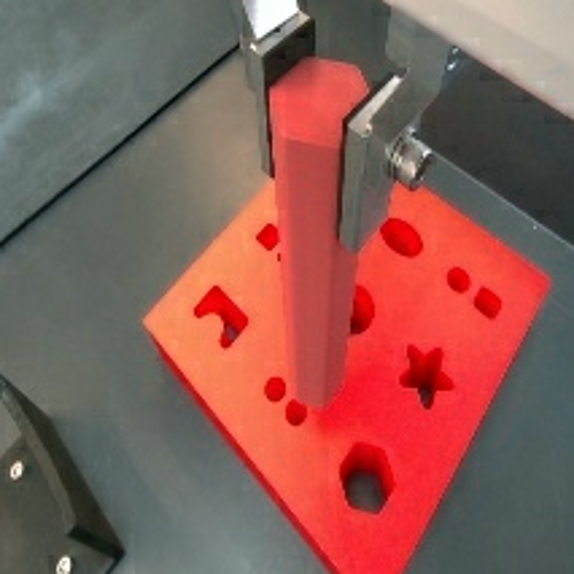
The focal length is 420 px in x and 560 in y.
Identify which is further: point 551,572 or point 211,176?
point 211,176

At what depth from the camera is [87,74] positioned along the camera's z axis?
0.48 metres

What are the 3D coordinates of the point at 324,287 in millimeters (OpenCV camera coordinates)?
(15, 0, 162)

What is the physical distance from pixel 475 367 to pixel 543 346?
10.0 cm

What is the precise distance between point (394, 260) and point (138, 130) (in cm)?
33.9

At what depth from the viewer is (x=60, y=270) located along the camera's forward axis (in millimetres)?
426

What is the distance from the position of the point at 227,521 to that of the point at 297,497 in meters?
0.07

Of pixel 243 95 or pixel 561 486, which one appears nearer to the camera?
pixel 561 486

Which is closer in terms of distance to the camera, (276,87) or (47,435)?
(276,87)

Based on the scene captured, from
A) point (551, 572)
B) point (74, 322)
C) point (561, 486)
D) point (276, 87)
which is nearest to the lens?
point (276, 87)

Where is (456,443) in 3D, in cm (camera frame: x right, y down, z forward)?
(11.2, 7.7, 27.5)

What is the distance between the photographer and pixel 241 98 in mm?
518

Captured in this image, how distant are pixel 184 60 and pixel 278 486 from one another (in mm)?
421

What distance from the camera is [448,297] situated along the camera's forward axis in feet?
1.05

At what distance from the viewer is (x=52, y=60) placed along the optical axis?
466 mm

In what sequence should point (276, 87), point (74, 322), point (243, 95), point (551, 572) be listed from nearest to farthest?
point (276, 87) → point (551, 572) → point (74, 322) → point (243, 95)

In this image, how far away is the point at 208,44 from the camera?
21.39 inches

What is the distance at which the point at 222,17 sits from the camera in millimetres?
552

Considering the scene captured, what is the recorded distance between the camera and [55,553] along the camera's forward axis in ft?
1.01

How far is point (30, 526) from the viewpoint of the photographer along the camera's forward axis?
316 millimetres

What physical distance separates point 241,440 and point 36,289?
0.866ft

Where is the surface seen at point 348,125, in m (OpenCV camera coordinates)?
(0.017, -0.033, 0.113)

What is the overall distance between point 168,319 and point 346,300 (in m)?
0.20
